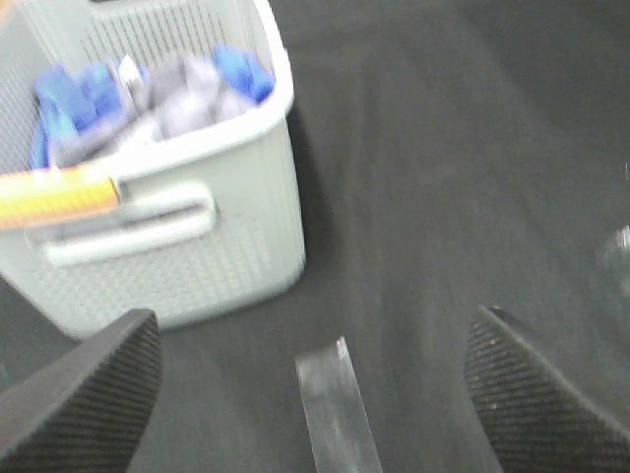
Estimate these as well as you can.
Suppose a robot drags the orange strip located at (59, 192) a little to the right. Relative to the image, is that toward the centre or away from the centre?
Toward the centre.

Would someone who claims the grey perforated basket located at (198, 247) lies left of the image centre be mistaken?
No.

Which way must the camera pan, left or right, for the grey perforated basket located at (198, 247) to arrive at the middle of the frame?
Left.

